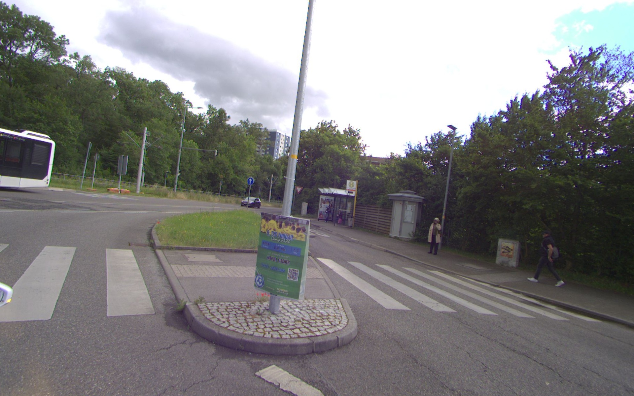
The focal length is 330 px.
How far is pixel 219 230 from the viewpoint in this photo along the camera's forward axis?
435 inches

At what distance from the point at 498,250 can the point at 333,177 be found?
18.1 meters

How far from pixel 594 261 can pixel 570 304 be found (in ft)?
25.4

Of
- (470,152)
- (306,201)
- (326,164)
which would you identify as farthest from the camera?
(306,201)

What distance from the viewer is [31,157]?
16.7m

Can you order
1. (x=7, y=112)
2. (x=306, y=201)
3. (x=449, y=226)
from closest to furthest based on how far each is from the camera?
(x=449, y=226) < (x=306, y=201) < (x=7, y=112)

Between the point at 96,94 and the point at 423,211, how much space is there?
60.2m

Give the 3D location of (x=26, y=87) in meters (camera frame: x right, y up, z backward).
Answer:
(-52.47, 20.58, -58.50)

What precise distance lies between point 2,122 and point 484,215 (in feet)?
226

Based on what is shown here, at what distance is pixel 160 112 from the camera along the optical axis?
68.7 m

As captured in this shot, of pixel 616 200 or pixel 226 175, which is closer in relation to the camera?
pixel 616 200

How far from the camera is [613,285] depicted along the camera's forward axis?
39.0ft

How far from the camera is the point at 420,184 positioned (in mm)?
19227

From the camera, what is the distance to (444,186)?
18725 millimetres

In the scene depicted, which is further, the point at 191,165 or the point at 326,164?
the point at 191,165

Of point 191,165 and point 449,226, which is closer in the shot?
point 449,226

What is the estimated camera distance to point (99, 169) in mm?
50225

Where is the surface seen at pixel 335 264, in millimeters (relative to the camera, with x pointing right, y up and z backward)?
(502, -1573, -9238)

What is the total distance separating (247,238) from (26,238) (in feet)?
17.1

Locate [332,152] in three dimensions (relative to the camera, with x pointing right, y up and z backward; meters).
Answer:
(1.37, 5.18, -32.39)

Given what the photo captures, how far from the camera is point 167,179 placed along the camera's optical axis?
64273 mm

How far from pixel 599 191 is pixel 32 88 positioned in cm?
8267

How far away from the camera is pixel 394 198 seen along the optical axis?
18.9 m
